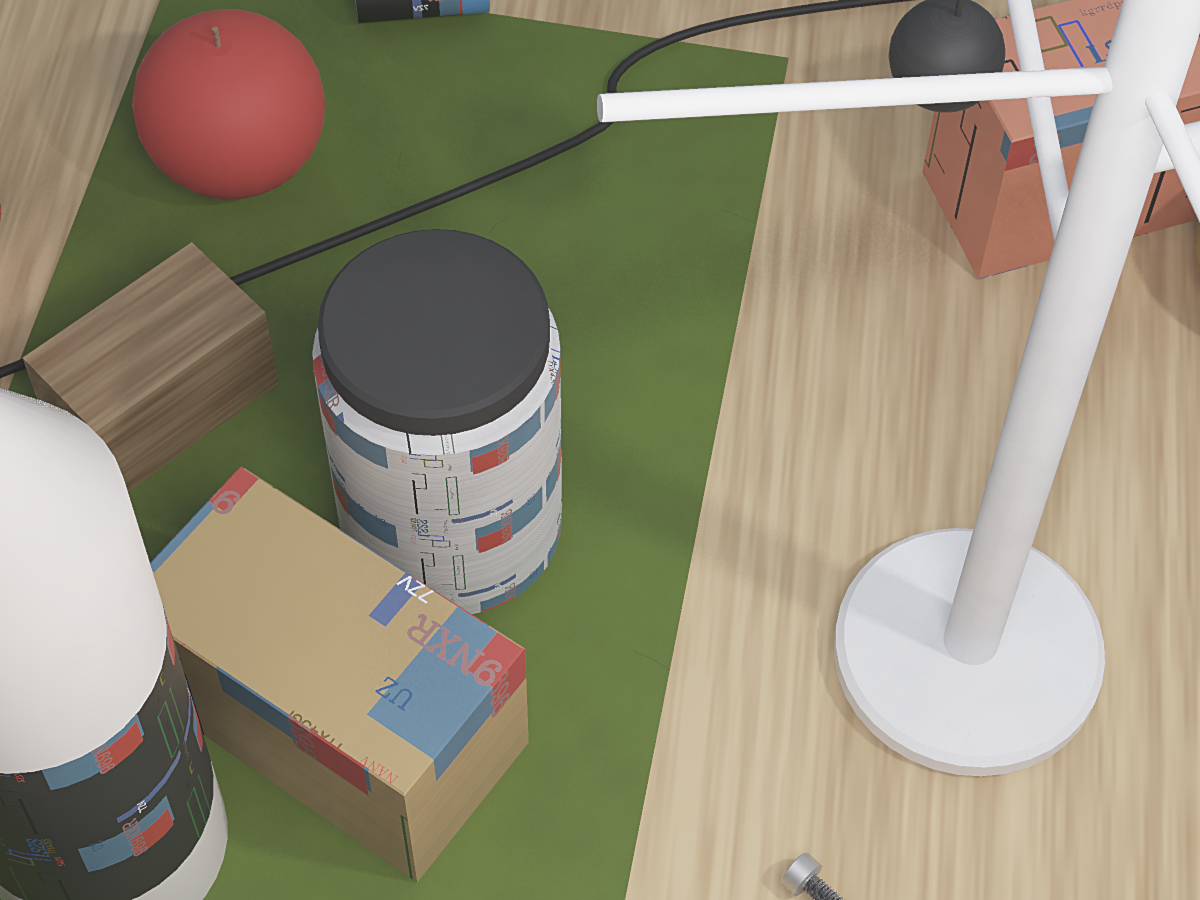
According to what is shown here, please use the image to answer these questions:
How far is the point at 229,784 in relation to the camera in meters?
0.889

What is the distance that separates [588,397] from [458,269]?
158 mm

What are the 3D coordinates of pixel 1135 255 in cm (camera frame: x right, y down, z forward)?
(23.3, -8.5, 102.8)

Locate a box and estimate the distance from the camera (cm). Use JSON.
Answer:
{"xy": [340, 672], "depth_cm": 82.7}

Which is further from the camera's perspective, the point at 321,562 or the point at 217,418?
the point at 217,418

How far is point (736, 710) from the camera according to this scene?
0.910 meters

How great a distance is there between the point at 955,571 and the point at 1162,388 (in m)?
0.137

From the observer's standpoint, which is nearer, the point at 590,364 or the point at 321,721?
the point at 321,721

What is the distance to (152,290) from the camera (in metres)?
0.948

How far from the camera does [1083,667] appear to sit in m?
0.905

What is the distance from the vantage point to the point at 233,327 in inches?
36.97

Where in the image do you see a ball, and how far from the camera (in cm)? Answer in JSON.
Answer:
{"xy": [946, 45], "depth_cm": 79.3}

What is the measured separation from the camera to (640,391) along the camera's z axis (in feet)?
3.234

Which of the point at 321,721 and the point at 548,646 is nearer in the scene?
the point at 321,721

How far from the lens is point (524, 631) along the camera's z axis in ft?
3.035

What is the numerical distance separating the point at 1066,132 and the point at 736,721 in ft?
0.890

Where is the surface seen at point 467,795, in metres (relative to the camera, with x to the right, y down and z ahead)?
(-0.049, 0.127, 0.866)

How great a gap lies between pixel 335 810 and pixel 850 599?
215mm

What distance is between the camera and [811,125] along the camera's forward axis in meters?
1.066
